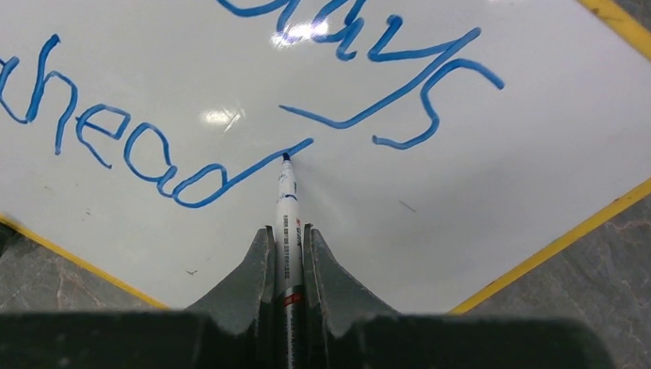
nearer item, pixel <69, 305> vs pixel <580, 314> = pixel <69, 305>
depth at pixel <557, 138> (cm) = 17.2
pixel <184, 271> depth (from camera) (cm) = 24.6
